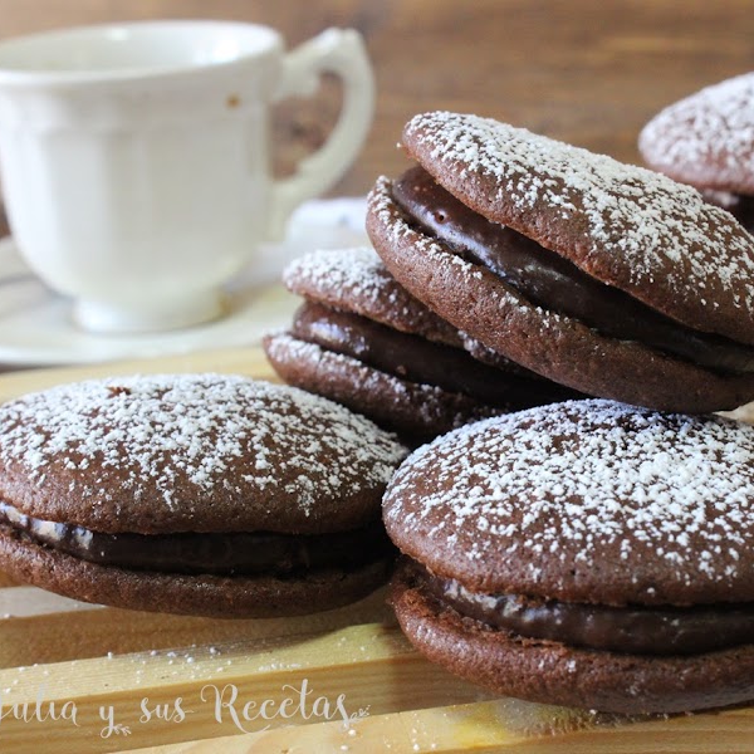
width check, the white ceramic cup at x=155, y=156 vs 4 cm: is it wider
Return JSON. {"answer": true}
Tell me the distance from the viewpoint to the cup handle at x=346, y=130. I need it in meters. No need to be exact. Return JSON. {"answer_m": 0.50}
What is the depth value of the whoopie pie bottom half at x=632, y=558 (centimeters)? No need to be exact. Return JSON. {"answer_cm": 26}
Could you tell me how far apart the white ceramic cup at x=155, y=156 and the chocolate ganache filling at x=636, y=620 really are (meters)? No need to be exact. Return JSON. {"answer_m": 0.21}
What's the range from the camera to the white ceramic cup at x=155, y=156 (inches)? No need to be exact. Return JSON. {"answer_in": 17}
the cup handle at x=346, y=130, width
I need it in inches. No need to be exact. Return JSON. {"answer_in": 1}
